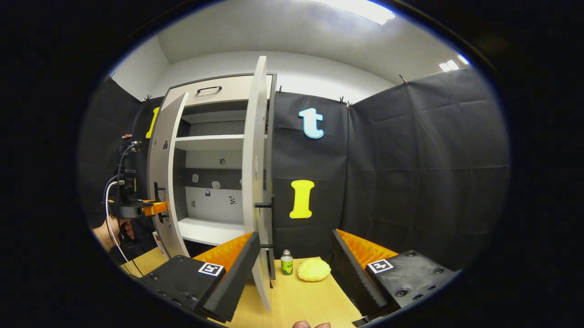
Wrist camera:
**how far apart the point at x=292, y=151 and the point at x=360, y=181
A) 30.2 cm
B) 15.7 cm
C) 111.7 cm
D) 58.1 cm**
D

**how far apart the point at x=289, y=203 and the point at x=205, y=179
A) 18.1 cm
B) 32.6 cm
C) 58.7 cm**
C

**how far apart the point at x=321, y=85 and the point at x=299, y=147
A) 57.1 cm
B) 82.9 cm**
B

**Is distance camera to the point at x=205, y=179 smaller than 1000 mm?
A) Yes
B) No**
A

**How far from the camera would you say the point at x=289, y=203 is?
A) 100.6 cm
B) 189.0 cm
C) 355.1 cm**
A

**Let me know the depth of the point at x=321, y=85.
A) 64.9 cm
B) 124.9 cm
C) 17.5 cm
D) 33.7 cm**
B

